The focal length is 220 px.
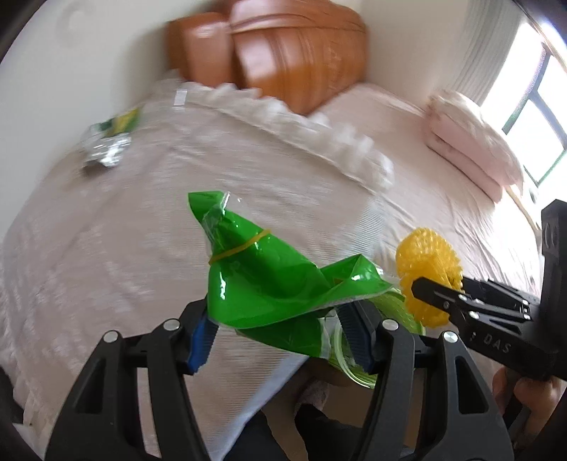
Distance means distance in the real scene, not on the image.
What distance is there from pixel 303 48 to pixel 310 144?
0.624 metres

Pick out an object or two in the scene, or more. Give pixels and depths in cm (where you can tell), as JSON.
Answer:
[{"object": "green-yellow wrapper", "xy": [122, 121], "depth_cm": 30.0}, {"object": "crumpled green snack bag", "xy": [262, 277], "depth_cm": 9.0}, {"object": "white lace tablecloth", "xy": [142, 231]}, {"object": "silver foil wrapper", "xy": [105, 153], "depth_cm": 25.1}]

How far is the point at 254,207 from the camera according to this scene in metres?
0.252

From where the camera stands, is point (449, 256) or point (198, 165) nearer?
point (449, 256)

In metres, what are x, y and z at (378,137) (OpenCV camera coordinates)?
(0.473, -0.446, 0.896)

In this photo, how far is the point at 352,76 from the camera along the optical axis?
1.071 metres

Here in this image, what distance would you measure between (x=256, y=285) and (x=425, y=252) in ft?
0.500

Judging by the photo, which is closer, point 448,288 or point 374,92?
point 448,288

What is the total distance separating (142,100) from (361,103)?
1.139 metres

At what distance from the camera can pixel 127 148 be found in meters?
0.296

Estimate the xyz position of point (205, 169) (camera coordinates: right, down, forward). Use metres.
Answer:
(-0.101, -0.084, 0.278)

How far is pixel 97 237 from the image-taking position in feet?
0.693

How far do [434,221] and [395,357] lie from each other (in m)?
0.847

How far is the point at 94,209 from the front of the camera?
230 millimetres

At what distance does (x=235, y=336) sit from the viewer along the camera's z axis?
7.10 inches

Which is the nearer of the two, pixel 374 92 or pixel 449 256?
pixel 449 256

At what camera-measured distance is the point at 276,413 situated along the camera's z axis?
0.735 meters

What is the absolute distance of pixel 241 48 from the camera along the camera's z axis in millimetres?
428
